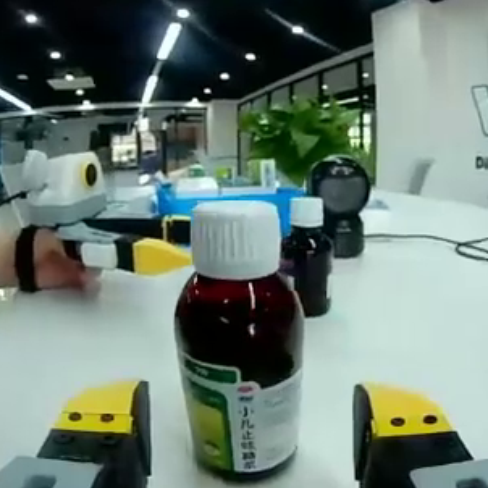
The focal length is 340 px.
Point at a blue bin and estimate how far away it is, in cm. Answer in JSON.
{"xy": [168, 204], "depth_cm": 54.4}
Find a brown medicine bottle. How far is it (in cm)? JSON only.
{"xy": [239, 314], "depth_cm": 10.3}
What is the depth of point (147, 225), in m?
0.327
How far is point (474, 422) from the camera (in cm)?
13.7
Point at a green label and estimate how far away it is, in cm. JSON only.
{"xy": [243, 422], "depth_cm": 10.8}
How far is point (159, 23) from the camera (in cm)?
373.0
